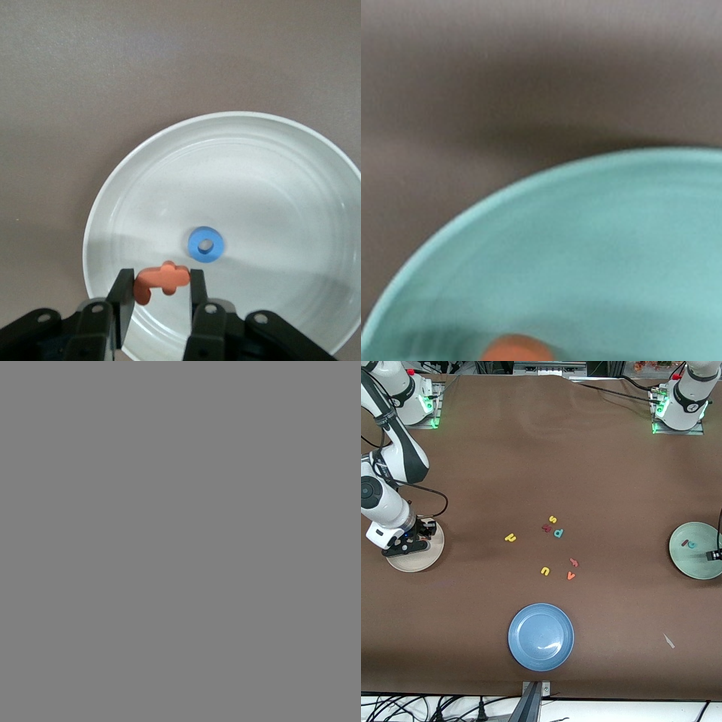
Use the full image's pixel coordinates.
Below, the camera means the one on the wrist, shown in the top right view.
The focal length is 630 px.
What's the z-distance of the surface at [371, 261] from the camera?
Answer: ~8.1 inches
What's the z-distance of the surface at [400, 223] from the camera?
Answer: ~7.9 inches
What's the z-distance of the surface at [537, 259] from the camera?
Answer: ~7.5 inches
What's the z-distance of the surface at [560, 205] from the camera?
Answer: ~7.1 inches
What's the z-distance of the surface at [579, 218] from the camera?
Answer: ~7.3 inches
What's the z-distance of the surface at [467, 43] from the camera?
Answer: ~7.2 inches
